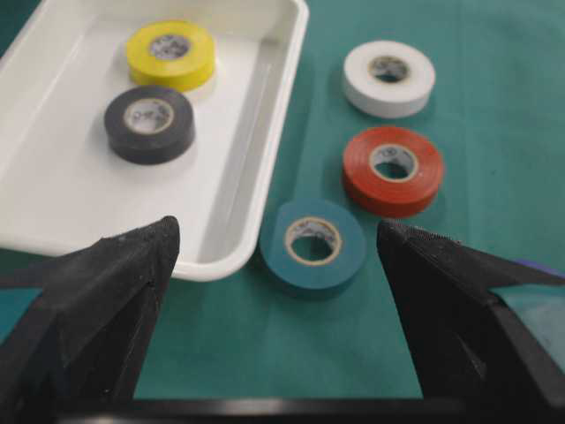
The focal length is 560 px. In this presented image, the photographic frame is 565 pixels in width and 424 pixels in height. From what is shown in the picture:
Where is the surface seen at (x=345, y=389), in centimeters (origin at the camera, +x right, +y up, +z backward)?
(4.2, -10.7, -33.2)

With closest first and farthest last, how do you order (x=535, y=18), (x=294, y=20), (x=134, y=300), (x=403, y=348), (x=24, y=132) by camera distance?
(x=134, y=300) → (x=403, y=348) → (x=24, y=132) → (x=294, y=20) → (x=535, y=18)

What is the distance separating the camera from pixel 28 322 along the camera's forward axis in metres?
0.089

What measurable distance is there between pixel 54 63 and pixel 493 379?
1.507 ft

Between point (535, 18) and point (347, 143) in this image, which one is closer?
point (347, 143)

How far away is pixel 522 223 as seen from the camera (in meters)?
0.405

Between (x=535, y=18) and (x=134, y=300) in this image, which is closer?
(x=134, y=300)

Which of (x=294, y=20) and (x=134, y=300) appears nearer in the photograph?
(x=134, y=300)

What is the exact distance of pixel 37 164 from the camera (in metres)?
0.417

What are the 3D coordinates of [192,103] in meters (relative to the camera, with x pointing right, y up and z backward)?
(-0.066, 0.085, -0.460)

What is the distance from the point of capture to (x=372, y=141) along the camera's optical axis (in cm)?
42.1

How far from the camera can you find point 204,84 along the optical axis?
47.3cm

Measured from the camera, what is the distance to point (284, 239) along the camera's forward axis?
36.8 cm

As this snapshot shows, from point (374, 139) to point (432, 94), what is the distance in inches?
3.66

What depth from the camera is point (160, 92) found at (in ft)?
1.419

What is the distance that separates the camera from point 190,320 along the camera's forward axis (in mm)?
353

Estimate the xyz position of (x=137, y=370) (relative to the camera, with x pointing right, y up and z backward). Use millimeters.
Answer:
(-32, -38, -131)

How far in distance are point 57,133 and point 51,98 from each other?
41mm

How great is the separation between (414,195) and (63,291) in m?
0.324

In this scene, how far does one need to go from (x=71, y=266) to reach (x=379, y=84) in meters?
0.383

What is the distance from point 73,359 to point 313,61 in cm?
43.6

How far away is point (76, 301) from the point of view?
3.73 inches

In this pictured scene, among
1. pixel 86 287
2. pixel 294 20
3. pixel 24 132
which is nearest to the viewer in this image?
pixel 86 287
